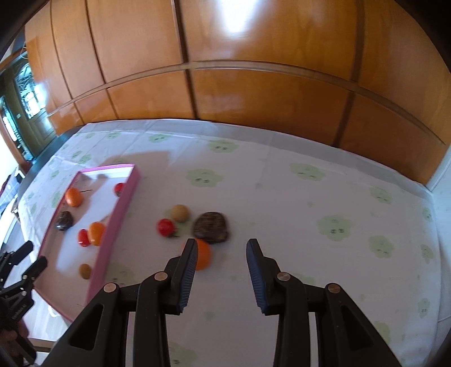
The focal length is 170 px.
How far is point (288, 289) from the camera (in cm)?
6.6
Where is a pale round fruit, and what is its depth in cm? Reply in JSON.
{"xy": [179, 213], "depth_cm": 24.3}
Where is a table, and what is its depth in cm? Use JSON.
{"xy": [310, 212], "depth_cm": 24.6}
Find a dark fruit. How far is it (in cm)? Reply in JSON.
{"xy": [211, 227], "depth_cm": 22.1}
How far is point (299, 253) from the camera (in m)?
0.210
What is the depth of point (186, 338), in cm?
15.1
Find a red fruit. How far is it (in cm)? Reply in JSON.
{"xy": [165, 227], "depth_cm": 22.8}
